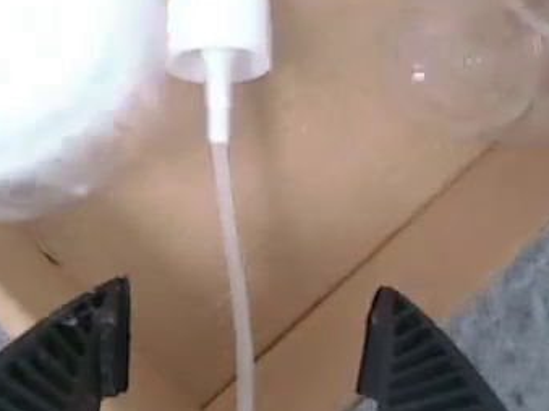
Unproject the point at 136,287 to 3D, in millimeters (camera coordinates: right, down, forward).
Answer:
(-35, 21, 182)

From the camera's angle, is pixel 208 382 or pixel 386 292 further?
pixel 208 382

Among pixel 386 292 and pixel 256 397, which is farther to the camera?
pixel 256 397

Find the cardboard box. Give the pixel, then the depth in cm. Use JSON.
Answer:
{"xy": [353, 172], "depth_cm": 19.1}

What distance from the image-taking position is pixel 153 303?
0.184m

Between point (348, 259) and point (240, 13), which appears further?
point (348, 259)

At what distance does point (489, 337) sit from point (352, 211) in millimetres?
51

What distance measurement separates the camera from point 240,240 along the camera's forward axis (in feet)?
0.612

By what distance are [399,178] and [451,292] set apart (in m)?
0.045

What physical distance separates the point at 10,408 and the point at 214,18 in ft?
0.291

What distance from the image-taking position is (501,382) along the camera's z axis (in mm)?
204

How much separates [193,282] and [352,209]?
45 millimetres

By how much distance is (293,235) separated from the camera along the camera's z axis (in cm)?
18.9

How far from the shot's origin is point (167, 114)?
0.182 m

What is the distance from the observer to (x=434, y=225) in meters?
0.184

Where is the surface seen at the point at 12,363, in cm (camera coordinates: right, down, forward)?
(-3.7, 2.3, 10.2)

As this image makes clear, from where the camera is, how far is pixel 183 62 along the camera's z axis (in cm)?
15.9

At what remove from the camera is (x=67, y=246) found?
17.7 centimetres
